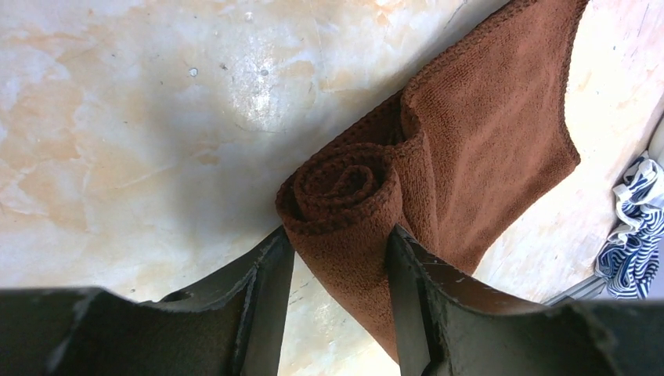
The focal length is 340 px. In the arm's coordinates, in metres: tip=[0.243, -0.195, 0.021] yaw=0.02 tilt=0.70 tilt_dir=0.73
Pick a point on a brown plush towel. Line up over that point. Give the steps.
Brown plush towel: at (441, 166)
Where the gripper would land: (337, 231)
Error right in the image ≈ 0.061 m
Error up in the image ≈ 0.019 m
Image right, in the arm's axes = (cos(yaw), sin(yaw)) = (cos(0.02), sin(0.02)) = (1.000, 0.020)
Image up, in the arm's axes = (-sin(yaw), cos(yaw)) = (-0.020, 1.000)
Move = error right × image right + error up × image up = 0.061 × (1.000, 0.020) + 0.019 × (-0.020, 1.000) = (0.061, 0.020) m
Target = tip + move = (0.243, -0.195) + (0.061, 0.020) = (0.304, -0.175) m
Length of the move = √(0.061² + 0.020²) = 0.064 m
Lined up before moving (within 0.02 m)? 0.064 ≥ 0.02, so no
